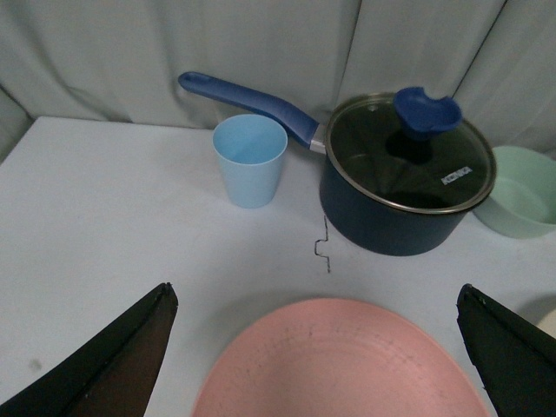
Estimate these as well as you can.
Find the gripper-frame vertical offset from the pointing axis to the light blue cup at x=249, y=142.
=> Down: 5.8 cm.
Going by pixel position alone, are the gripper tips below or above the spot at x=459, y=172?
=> Below.
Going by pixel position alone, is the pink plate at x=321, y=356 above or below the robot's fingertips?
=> Below.
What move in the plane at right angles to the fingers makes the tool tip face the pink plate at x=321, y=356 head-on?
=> Right: 3.0 cm / down: 19.0 cm.
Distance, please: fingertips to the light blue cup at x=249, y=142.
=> 31.2 cm.
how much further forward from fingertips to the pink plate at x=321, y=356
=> 12.2 cm.
